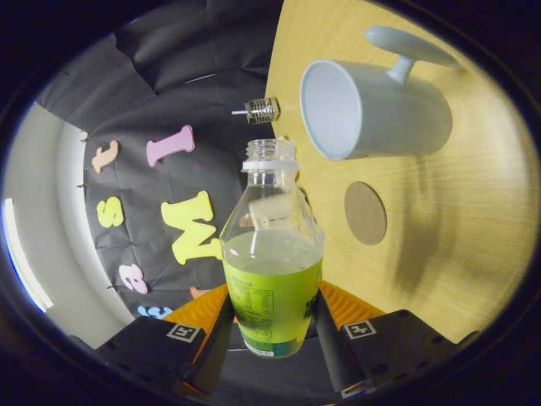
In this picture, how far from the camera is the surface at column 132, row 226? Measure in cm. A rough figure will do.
80cm
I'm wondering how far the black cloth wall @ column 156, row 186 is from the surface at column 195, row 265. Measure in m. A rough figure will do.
0.51m
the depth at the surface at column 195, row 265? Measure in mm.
836mm
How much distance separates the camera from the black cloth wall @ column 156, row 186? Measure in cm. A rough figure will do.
79cm
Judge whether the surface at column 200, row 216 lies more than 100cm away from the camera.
no
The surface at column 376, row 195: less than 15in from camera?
yes
